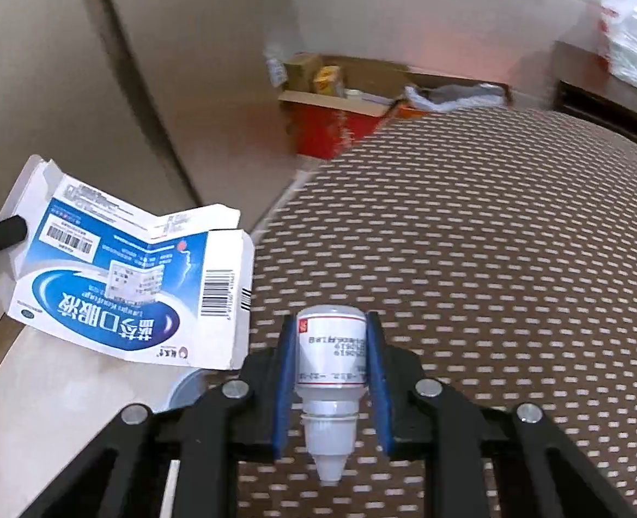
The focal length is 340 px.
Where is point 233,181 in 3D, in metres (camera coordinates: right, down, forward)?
(-0.281, -0.251, 1.059)

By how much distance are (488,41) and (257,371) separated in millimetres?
1202

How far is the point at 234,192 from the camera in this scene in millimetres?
1080

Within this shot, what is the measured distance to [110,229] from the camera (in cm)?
22.1

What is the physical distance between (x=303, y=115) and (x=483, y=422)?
1.330 metres

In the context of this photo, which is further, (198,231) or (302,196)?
(302,196)

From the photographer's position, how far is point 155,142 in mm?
751

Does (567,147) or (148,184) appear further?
(148,184)

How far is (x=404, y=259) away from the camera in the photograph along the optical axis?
22.3 cm

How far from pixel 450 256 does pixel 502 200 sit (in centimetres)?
7.8

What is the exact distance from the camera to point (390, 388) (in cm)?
7.9

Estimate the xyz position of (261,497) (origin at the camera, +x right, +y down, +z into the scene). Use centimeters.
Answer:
(-3.1, 12.9, 14.5)

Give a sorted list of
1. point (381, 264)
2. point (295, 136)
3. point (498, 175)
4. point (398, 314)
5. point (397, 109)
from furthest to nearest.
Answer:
point (295, 136), point (397, 109), point (498, 175), point (381, 264), point (398, 314)

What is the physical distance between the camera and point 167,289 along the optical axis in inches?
8.59

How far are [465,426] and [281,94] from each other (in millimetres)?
1344

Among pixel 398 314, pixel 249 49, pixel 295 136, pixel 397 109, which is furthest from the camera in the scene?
pixel 295 136

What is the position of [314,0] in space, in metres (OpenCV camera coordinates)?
(-0.023, -1.021, 1.043)

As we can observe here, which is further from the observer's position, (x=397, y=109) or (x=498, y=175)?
(x=397, y=109)

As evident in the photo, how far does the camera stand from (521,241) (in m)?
0.215

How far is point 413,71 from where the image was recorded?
1.065 m

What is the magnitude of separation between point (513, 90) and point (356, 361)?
1210mm

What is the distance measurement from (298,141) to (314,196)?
3.977 ft

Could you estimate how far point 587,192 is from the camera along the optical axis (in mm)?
233
